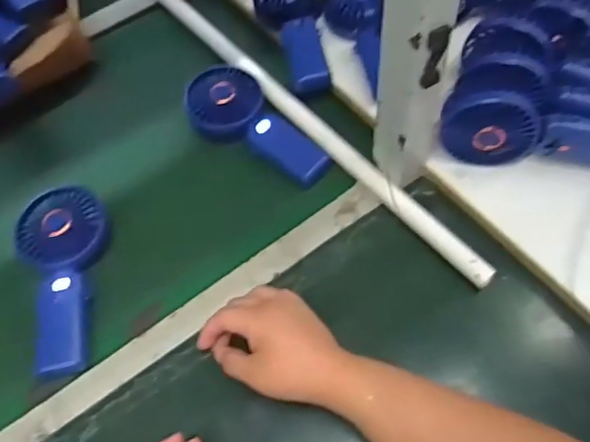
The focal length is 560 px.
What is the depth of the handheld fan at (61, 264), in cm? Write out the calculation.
Edge pixels: (60, 187), (60, 378)
Real span ≈ 18.3 cm
Span in the image = 378 - 187 = 191 px
Distance = focal length × real span / span in the image = 560 × 18.3 / 191 = 53.7 cm
